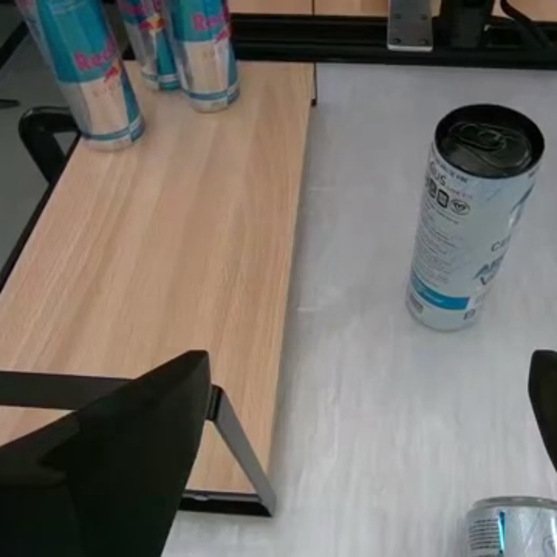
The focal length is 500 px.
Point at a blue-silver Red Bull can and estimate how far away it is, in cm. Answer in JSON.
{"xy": [68, 23], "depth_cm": 33.3}
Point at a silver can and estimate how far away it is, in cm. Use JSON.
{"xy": [519, 526], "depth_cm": 24.0}
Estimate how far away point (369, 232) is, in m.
0.42
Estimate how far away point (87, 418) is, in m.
0.07
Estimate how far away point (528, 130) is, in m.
0.25
